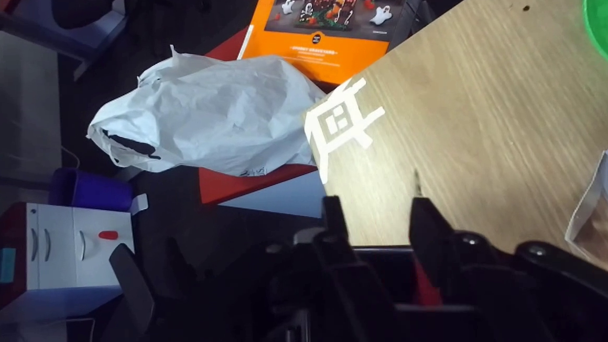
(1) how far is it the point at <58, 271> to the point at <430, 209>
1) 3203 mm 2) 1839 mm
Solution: 2
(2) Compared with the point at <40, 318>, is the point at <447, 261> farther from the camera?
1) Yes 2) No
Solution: 2
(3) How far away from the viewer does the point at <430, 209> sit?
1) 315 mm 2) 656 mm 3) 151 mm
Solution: 3
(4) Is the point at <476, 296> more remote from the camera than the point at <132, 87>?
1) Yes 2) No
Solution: 2
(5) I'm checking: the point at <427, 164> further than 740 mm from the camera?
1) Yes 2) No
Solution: 2
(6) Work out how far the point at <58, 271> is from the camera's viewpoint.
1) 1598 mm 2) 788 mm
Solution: 1
